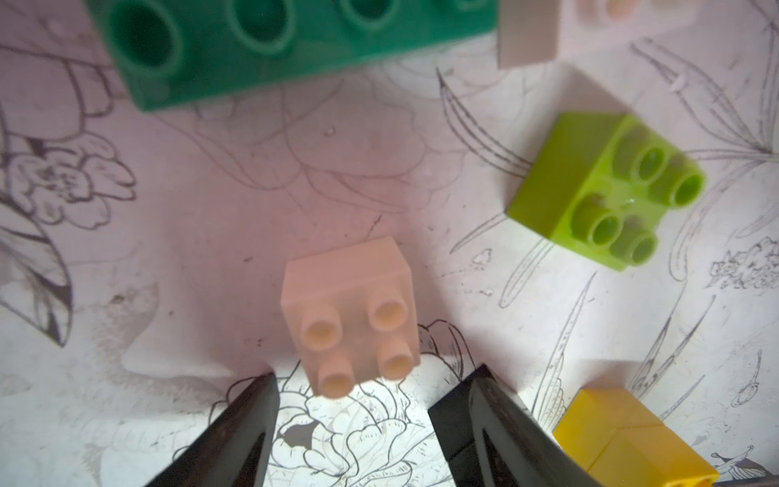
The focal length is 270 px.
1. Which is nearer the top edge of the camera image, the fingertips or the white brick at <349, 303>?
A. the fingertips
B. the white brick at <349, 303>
B.
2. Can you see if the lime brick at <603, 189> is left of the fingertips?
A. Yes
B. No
B.
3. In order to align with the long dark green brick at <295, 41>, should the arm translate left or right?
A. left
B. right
A.
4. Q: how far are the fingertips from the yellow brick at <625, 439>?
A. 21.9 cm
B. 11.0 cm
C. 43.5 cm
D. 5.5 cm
B.
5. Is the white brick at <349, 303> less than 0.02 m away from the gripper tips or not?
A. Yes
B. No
B.
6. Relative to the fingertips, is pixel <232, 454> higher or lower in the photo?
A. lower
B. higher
A.
